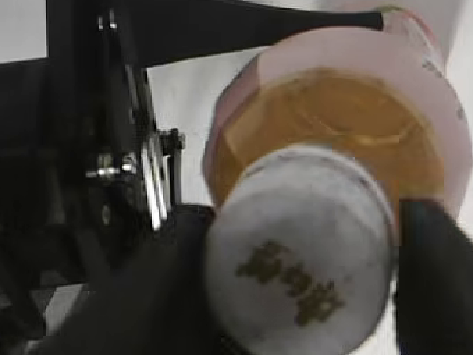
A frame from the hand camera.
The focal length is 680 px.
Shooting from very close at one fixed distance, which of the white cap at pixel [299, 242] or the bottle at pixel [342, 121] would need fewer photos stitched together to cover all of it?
the white cap
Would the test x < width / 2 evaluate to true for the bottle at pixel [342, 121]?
no
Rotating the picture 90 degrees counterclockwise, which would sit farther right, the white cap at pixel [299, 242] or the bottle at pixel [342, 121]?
the white cap
